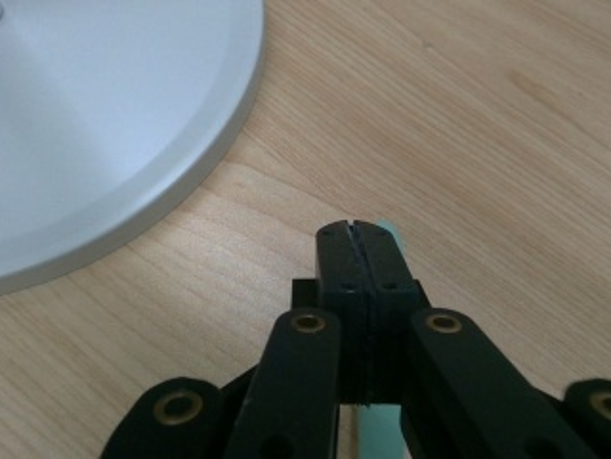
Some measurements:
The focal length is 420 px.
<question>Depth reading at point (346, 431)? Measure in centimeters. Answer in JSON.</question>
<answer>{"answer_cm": 9.6}</answer>
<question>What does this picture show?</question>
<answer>A closed black gripper is over a pale green object on a wood-grain surface, with part of a smooth, light grey disc at the upper left.</answer>
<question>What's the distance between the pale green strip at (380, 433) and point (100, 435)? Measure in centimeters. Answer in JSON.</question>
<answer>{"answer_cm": 7.8}</answer>
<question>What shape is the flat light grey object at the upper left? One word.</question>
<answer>Round</answer>
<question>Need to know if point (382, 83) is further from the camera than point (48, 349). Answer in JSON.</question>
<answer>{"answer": true}</answer>
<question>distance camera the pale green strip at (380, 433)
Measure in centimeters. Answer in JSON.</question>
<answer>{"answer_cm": 9.5}</answer>
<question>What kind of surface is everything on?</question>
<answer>It's a light brown wood-grain surface.</answer>
